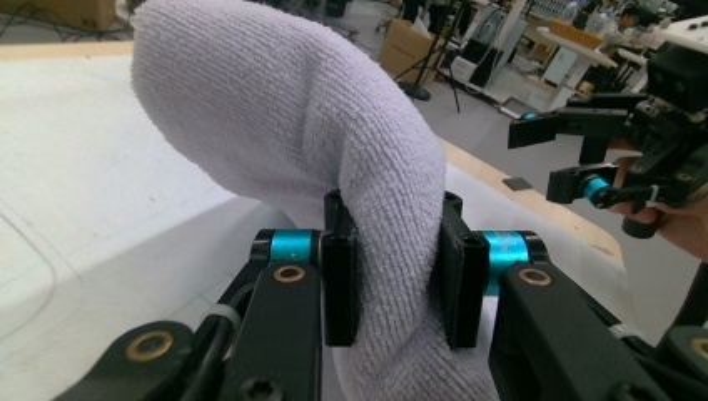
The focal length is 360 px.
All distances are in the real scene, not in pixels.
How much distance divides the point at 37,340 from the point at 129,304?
3.2 cm

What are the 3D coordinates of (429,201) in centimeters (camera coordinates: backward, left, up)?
(-8.5, -1.8, -0.1)

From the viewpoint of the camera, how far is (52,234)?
0.583 feet

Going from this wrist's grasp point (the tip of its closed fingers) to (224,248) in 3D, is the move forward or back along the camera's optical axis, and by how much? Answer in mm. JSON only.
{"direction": "forward", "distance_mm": 95}

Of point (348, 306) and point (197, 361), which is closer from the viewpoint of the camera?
point (197, 361)

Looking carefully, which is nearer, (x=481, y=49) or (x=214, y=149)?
(x=214, y=149)

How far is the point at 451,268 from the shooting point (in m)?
0.078

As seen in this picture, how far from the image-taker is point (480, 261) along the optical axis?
2.90 inches

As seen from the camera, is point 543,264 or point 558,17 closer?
point 543,264

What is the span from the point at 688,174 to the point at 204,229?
0.286 meters

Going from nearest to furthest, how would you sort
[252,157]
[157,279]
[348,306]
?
[348,306] → [252,157] → [157,279]

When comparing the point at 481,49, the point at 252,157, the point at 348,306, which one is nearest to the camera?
the point at 348,306

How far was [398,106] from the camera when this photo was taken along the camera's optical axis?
8.9 centimetres

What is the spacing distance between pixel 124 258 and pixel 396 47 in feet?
9.511

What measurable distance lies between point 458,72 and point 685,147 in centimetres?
315.4

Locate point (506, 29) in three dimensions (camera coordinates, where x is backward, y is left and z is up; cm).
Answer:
(-298.6, -128.0, 141.2)

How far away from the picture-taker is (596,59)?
2.610 metres

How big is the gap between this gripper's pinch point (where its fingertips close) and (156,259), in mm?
137

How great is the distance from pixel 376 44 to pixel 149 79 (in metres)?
3.418

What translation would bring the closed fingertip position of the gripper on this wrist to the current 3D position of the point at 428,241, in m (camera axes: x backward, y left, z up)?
(0.029, -0.007, -0.003)

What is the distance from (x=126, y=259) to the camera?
18.1cm

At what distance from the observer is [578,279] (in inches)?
12.27

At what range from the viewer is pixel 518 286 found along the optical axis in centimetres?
6.7

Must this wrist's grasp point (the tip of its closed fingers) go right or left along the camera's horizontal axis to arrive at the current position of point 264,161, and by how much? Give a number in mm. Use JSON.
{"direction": "left", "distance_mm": 35}

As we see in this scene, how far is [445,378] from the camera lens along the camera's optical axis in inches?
3.13

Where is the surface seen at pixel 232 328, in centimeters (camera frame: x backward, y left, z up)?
(-6.4, 2.1, -2.3)
